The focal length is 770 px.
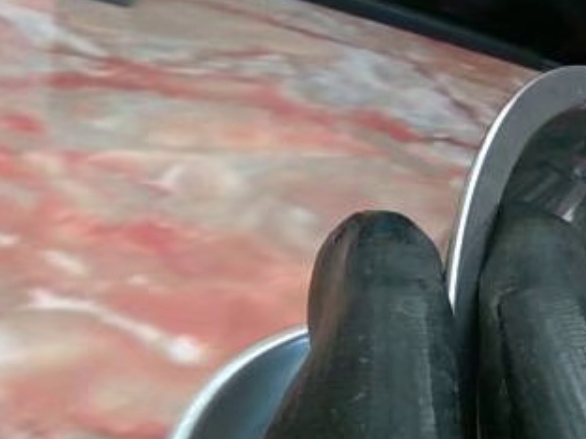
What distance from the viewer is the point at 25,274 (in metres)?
0.333

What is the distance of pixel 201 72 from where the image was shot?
604mm

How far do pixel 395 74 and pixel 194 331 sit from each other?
1.564 feet

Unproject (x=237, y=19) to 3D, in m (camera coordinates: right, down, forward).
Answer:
(-0.053, -0.202, 0.770)

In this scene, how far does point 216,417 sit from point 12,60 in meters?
0.377

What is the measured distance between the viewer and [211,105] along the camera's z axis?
0.546m

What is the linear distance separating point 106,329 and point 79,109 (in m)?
0.219

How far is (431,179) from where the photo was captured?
52.3 cm

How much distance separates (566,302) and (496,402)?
13 millimetres

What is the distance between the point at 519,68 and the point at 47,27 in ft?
1.810

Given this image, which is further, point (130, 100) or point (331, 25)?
point (331, 25)

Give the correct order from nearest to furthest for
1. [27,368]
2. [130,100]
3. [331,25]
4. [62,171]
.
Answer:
[27,368] → [62,171] → [130,100] → [331,25]

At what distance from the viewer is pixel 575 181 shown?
15.9 centimetres

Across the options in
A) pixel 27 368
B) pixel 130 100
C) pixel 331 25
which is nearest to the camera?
pixel 27 368

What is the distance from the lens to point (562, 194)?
15.8cm

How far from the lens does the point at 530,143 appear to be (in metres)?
0.117

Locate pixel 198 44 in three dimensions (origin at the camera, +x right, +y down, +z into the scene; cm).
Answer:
(-7.9, -15.2, 66.4)

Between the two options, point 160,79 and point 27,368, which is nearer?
point 27,368

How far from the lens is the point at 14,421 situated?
263 mm

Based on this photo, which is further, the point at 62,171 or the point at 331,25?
the point at 331,25

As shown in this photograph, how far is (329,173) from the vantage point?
0.493m

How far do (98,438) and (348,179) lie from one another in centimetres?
26.8

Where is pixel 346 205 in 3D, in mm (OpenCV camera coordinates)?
(34, -9, 457)
